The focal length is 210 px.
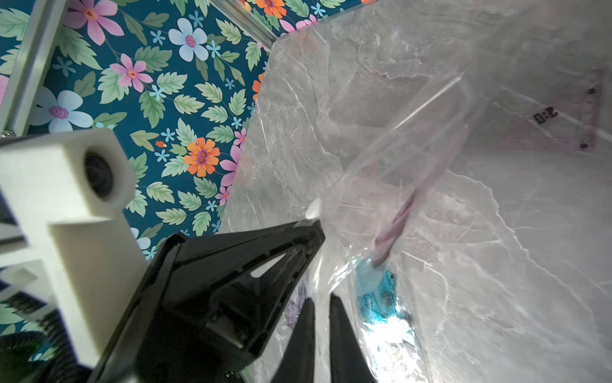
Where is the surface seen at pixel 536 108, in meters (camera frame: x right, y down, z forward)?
(0.229, -0.075, 0.222)

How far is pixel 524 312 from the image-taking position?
19.8cm

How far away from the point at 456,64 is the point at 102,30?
0.660m

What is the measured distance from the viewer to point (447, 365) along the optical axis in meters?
0.226

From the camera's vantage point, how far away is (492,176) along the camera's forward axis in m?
0.234

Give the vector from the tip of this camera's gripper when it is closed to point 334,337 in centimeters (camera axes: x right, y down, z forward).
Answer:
(0.6, -0.3, -2.3)

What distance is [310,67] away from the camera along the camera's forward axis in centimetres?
48.8

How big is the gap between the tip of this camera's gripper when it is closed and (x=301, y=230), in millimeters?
40

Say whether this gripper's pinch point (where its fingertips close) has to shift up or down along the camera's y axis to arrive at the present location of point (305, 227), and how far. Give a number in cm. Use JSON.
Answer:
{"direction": "up", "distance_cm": 2.8}

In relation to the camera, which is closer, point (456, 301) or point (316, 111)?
point (456, 301)

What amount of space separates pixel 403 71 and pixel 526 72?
0.475 feet

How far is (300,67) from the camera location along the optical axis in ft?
1.685

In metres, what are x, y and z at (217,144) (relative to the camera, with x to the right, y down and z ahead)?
(-0.296, -0.119, 0.644)

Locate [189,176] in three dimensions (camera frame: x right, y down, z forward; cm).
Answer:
(-36.0, -2.8, 61.1)

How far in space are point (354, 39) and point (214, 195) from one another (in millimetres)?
552

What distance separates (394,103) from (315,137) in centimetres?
16.0

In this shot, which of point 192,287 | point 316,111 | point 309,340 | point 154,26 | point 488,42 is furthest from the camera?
point 154,26

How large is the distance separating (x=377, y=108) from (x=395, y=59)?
0.078 meters

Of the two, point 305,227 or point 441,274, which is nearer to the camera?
point 305,227

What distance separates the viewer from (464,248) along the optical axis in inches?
9.33

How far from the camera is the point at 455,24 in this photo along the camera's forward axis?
29.5 centimetres

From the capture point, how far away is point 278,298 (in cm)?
12.8

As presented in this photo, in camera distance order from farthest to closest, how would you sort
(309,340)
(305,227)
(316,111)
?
(316,111) → (305,227) → (309,340)

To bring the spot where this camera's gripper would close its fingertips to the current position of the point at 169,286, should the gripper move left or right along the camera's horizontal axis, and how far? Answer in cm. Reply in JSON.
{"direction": "left", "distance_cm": 7.1}

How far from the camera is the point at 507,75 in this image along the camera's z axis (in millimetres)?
244

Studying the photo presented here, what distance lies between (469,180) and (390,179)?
0.092m
